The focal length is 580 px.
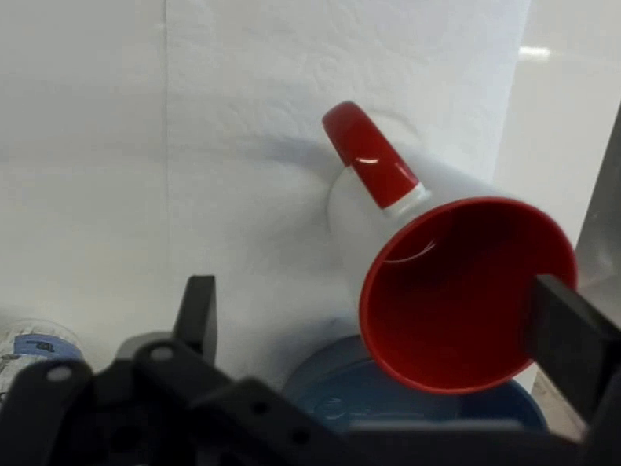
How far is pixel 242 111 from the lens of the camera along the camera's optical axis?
0.290 metres

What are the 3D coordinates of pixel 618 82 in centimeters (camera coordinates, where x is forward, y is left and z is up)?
(32.0, -16.3, 8.1)

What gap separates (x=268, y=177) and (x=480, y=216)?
10.7 cm

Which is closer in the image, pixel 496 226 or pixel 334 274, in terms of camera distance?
pixel 496 226

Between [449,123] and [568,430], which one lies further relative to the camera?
[568,430]

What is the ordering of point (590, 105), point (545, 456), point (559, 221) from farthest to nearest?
point (559, 221), point (590, 105), point (545, 456)

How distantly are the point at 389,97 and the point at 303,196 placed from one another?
0.068 metres

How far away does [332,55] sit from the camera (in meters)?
0.286

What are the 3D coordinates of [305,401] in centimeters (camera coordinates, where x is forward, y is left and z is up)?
(36.4, 0.3, -10.5)

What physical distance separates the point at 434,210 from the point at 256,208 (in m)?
0.124

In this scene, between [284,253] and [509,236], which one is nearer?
[509,236]

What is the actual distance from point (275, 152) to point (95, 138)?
93 mm

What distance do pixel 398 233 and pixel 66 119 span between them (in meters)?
0.177

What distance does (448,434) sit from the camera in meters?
0.098

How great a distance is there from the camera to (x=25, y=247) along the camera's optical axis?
0.988 feet

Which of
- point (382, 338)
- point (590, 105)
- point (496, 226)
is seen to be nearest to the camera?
point (382, 338)

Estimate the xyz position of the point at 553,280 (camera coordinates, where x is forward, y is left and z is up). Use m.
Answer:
(0.154, -0.062, -0.012)

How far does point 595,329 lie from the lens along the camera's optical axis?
0.435ft

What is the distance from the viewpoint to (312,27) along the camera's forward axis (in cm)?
28.0

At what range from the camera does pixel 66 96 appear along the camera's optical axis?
0.275 meters

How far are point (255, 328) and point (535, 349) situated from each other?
7.98 inches

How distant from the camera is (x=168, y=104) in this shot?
0.929 ft

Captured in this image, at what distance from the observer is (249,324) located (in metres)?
0.337
